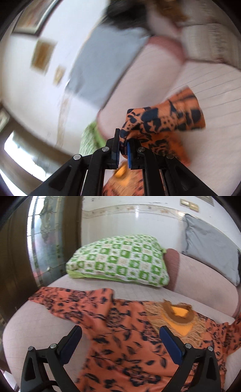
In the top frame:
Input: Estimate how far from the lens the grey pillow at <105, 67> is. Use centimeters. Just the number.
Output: 53.0
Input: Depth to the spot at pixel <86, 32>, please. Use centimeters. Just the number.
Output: 51.1
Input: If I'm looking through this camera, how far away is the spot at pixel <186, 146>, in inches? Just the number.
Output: 8.6
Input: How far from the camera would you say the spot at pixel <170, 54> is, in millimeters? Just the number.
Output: 363
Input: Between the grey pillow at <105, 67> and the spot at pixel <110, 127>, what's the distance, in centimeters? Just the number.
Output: 37.4
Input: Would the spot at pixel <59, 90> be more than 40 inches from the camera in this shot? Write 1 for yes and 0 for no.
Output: 0
